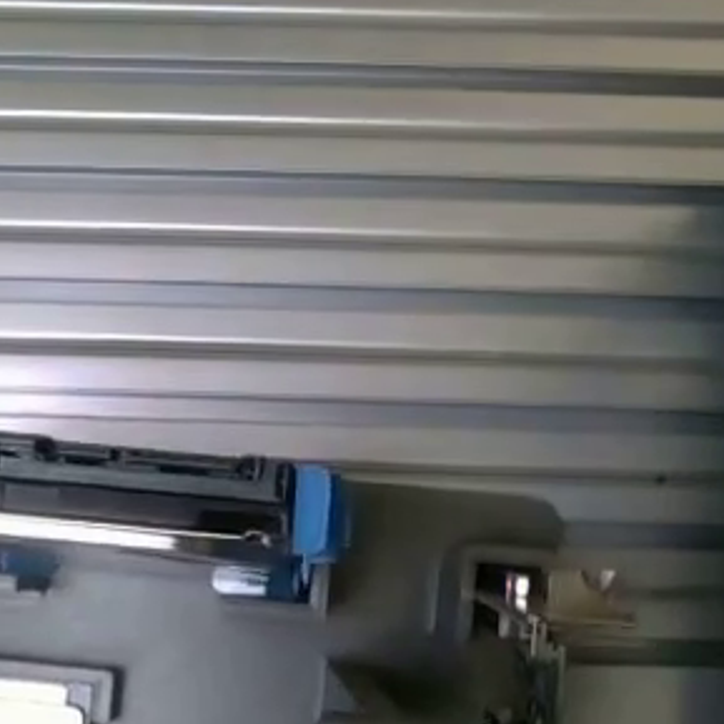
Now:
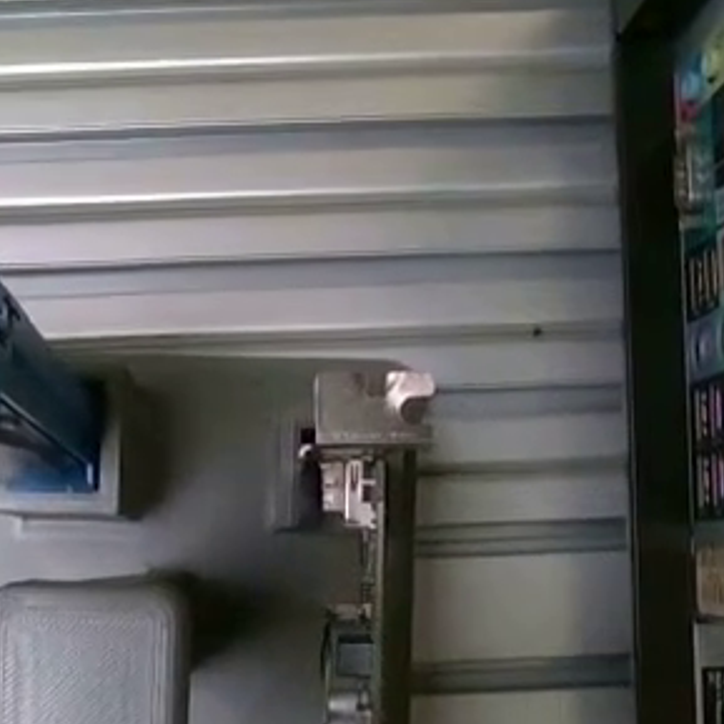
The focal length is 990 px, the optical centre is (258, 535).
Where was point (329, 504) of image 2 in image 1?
[504, 631]
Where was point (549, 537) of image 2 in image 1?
[661, 652]
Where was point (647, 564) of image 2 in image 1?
out of view
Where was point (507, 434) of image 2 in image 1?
[630, 564]
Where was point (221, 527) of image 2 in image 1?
[388, 627]
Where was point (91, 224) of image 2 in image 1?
[292, 363]
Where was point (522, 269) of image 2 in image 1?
[652, 425]
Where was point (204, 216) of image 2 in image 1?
[387, 363]
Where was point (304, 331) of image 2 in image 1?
[465, 466]
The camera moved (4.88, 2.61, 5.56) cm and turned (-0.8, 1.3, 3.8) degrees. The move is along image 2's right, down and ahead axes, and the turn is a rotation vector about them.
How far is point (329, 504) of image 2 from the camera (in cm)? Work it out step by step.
Same point in image 1: (504, 631)
Lens distortion: small
Without the rotation = (504, 631) rotated by (0.8, -1.3, -3.8) degrees = (485, 601)
Shift in x = 485 - 329 = 156 px
Pixels from centre = 485 - 258 = 227 px
Depth = (focal length · move right - pixels from centre · move ahead) / shift = (990 · 4.88 - 227 · 5.56) / 156 = (4831.2 - 1262.12) / 156 = 3569.08 / 156 = 22.9 cm
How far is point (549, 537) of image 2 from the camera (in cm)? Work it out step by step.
Same point in image 1: (661, 652)
Lens distortion: small
Without the rotation = (661, 652) rotated by (0.8, -1.3, -3.8) degrees = (641, 611)
Shift in x = 641 - 549 = 92 px
Pixels from centre = 641 - 258 = 383 px
Depth = (focal length · move right - pixels from centre · move ahead) / shift = (990 · 4.88 - 383 · 5.56) / 92 = (4831.2 - 2129.48) / 92 = 2701.72 / 92 = 29.4 cm
